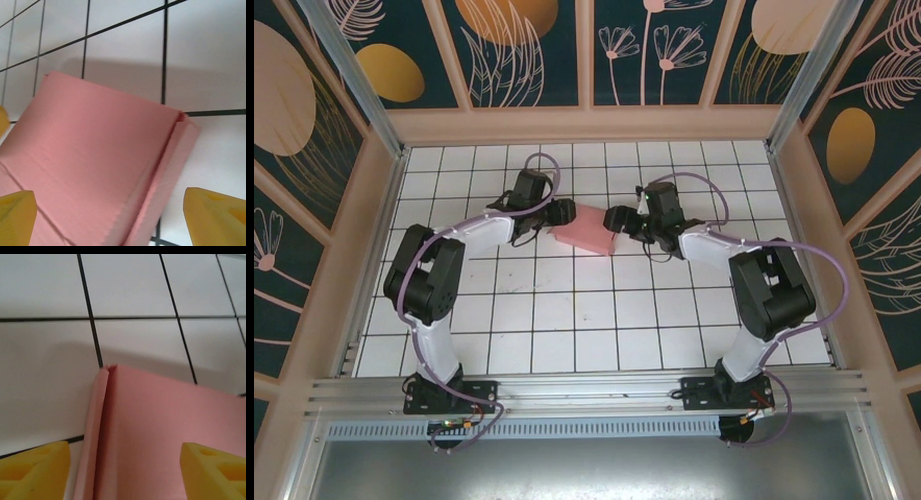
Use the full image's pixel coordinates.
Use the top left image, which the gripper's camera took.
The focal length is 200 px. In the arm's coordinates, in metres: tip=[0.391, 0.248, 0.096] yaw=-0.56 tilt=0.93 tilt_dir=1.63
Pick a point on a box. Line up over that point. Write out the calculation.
Box: at (94, 164)
Where the gripper would land: (150, 193)
Offset right in the picture ≈ -0.033 m
Offset up in the picture ≈ 0.019 m
Picture right, in the arm's axes = (cos(yaw), sin(yaw)) = (cos(-0.56), sin(-0.56)) = (0.847, -0.531)
Picture up, in the arm's axes = (-sin(yaw), cos(yaw)) = (0.531, 0.847)
Move = offset right * picture right + offset up * picture up = -0.033 * (0.847, -0.531) + 0.019 * (0.531, 0.847) = (-0.018, 0.034) m
Target = tip + move = (0.391, 0.248) + (-0.018, 0.034) = (0.373, 0.282) m
Length of the move = sqrt((-0.018)^2 + 0.034^2) = 0.038 m
Already lined up (within 0.02 m)? 0.038 >= 0.02, so no
